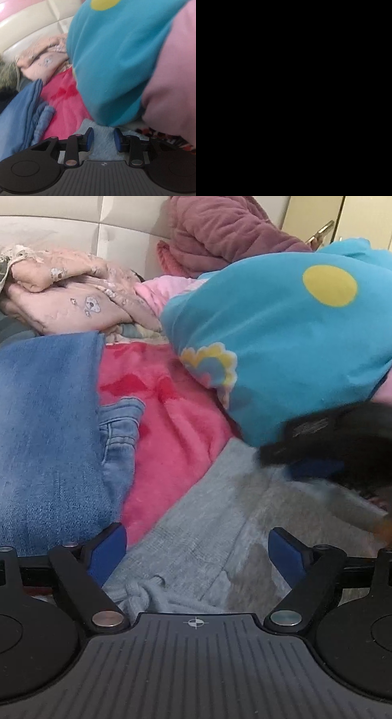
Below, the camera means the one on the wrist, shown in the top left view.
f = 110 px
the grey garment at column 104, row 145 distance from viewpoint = 0.117 meters
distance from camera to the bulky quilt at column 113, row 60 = 0.088 meters
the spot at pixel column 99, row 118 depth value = 0.125 meters
